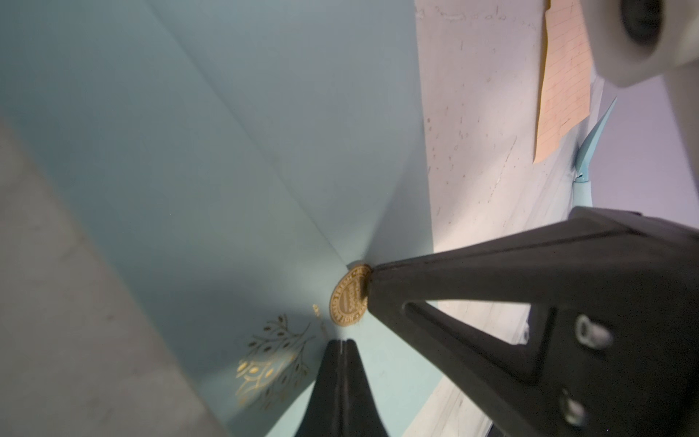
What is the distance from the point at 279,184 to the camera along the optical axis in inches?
2.78

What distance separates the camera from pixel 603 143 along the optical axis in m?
0.42

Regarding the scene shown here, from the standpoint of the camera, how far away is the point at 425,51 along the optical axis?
9.9 centimetres

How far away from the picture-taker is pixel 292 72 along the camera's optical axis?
0.07 meters

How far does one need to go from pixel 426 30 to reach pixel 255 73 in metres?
0.07

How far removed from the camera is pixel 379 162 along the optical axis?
0.311 feet

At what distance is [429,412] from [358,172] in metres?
0.18

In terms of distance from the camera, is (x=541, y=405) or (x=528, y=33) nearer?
(x=541, y=405)

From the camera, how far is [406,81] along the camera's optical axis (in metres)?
0.10

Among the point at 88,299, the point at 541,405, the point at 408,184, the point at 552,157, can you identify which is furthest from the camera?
the point at 552,157

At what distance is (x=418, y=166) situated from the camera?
0.11 metres

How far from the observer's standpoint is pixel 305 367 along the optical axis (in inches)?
3.58

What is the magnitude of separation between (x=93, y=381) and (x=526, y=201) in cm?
28.2

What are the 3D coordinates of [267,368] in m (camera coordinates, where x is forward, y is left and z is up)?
(0.080, 0.025, -0.047)

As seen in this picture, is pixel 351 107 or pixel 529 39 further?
pixel 529 39

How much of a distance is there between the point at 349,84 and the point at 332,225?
0.04m

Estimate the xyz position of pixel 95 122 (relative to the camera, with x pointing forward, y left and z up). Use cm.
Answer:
(4.6, 4.6, 1.6)

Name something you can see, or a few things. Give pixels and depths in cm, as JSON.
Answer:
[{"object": "gold seal", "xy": [348, 299], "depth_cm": 9.8}]
